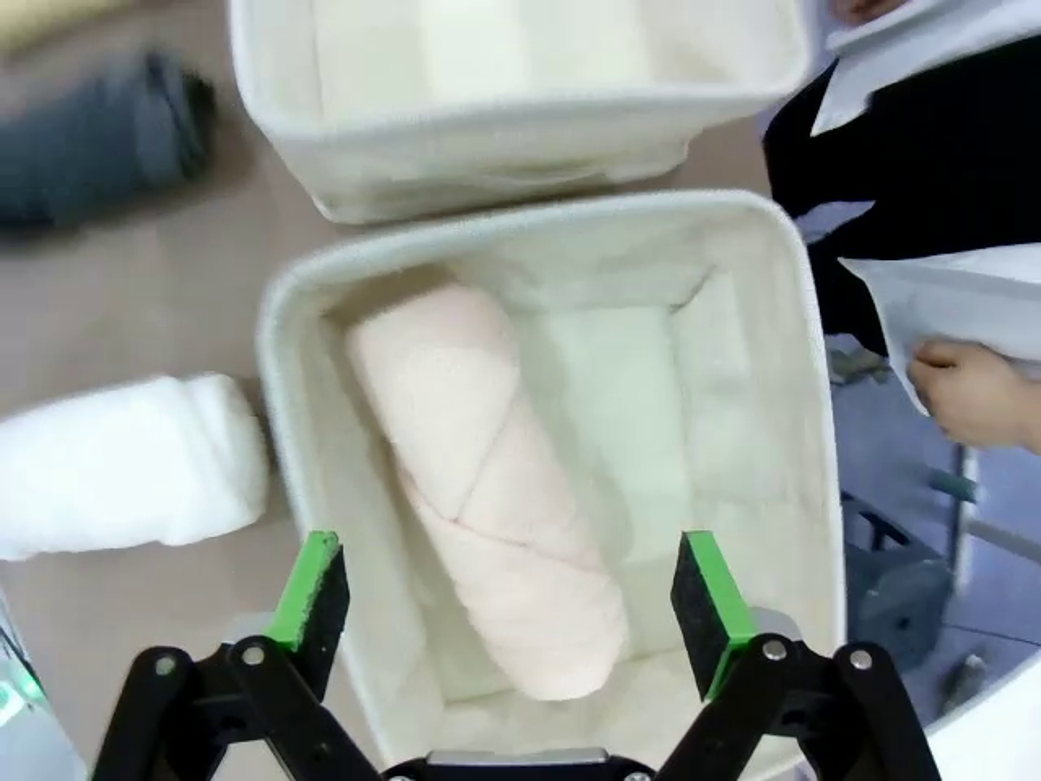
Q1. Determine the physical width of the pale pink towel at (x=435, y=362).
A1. 6.9 cm.

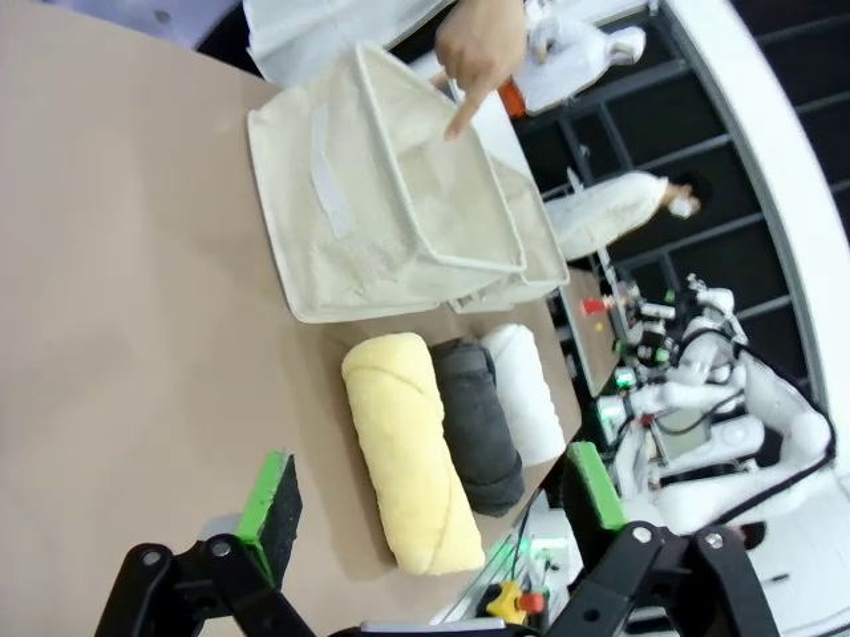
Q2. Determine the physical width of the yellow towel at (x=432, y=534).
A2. 7.0 cm.

